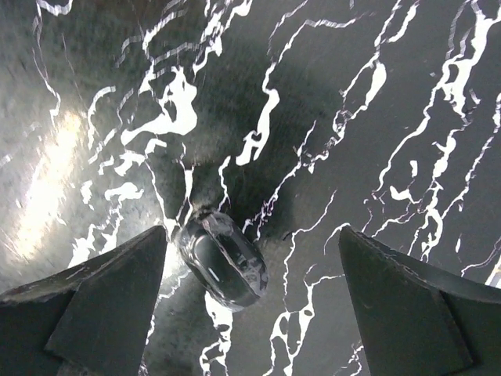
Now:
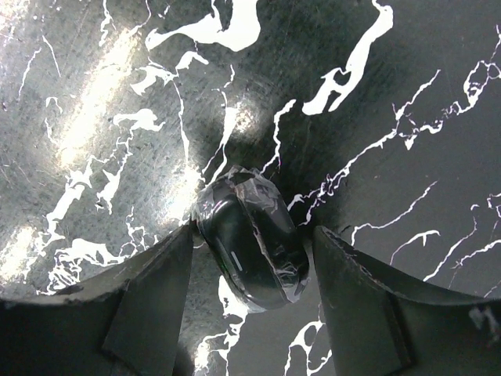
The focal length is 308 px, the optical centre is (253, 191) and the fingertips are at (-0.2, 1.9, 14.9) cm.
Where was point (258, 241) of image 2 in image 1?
[225, 256]
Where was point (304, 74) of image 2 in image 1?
[232, 140]
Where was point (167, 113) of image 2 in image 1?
[143, 183]
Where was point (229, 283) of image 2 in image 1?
[212, 294]
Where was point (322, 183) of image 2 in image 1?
[261, 208]
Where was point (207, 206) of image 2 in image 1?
[185, 241]
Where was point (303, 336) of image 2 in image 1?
[278, 327]
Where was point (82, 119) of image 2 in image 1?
[82, 201]
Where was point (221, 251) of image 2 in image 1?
[201, 269]
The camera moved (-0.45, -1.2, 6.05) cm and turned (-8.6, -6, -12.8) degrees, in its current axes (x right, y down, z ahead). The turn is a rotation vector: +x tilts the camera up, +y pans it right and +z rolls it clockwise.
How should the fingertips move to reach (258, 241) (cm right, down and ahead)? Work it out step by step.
Same point in image 1: (225, 256)
Lens distortion: small
Corrected for the turn = (225, 256) rotated by (8.6, 6, 12.8) degrees = (249, 205)
Shift in y = 205 − 241 = -36 px
Pixels from centre = 205 − 191 = 14 px
Depth = (focal length × move down − pixels from centre × move ahead) ÷ shift = (308 × (-1.2) − 14 × 6.05) ÷ (-36) = (-369.6 − 84.7) ÷ (-36) = -454.3 ÷ (-36) = 12.6 cm
Right of the camera = (x − centre x) × depth ÷ focal length = (258 − 253) × 12.6 ÷ 308 = 0.2 cm
Down from the camera = (y − centre y) × depth ÷ focal length = (241 − 191) × 12.6 ÷ 308 = 2.0 cm
Offset = (right, down, depth) − fingertips = (0.2, 2.0, 12.6) − (-0.2, 1.9, 14.9) = (0.4, 0.1, -2.3) cm
Between the fingers? maybe
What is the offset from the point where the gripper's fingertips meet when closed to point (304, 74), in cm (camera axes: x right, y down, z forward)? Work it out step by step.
Same point in image 1: (232, 140)
Lens distortion: small
Corrected for the turn = (232, 140) rotated by (8.6, 6, 12.8) degrees = (281, 91)
Shift in x = 281 − 304 = -23 px
Pixels from centre = 281 − 253 = 28 px
Depth = (focal length × move right − pixels from centre × move ahead) ÷ shift = (308 × (-0.45) − 28 × 6.05) ÷ (-23) = (-138.6 − 169.4) ÷ (-23) = -308 ÷ (-23) = 13.4 cm
Right of the camera = (x − centre x) × depth ÷ focal length = (304 − 253) × 13.4 ÷ 308 = 2.2 cm
Down from the camera = (y − centre y) × depth ÷ focal length = (74 − 191) × 13.4 ÷ 308 = -5.1 cm
Offset = (right, down, depth) − fingertips = (2.2, -5.1, 13.4) − (-0.2, 1.9, 14.9) = (2.4, -7.0, -1.5) cm
Between the fingers? no
